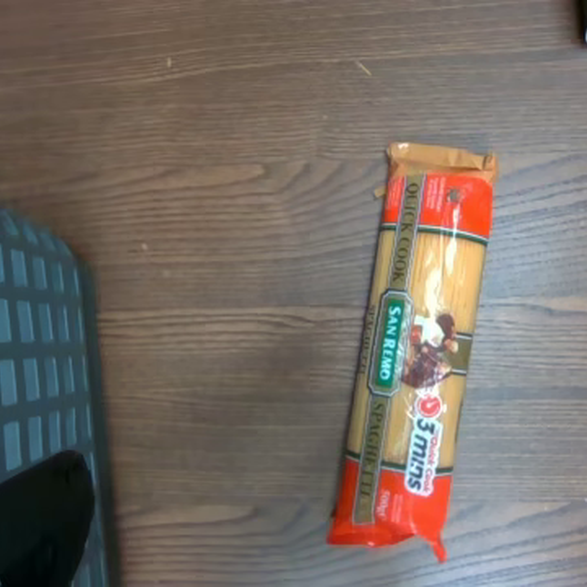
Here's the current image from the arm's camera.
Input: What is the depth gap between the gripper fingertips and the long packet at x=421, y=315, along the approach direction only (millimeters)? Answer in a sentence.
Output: The fingertips would draw level with the long packet at x=421, y=315 after a forward move of 284 millimeters.
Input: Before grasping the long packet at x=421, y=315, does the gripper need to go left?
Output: Nope
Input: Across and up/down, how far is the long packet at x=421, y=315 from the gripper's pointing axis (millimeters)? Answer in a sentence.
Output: The sideways and vertical offset from the gripper's axis to the long packet at x=421, y=315 is 44 millimeters to the right and 119 millimeters down.
